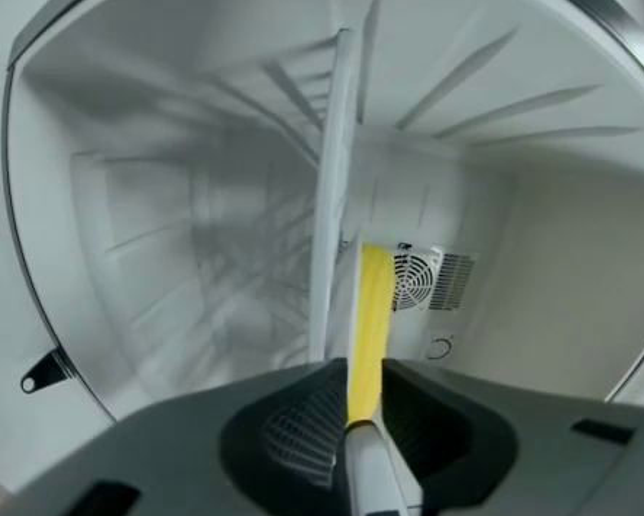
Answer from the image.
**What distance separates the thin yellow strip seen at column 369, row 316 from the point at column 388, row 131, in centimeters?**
Approx. 18 centimeters

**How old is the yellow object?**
The photo doesn't show how old the yellow object is.

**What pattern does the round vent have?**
It has concentric rings of curved slots.

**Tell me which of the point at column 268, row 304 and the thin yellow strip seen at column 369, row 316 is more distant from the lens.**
The point at column 268, row 304

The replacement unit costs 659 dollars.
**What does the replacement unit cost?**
It costs 659 dollars.

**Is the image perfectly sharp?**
No, it looks somewhat soft and blurry.

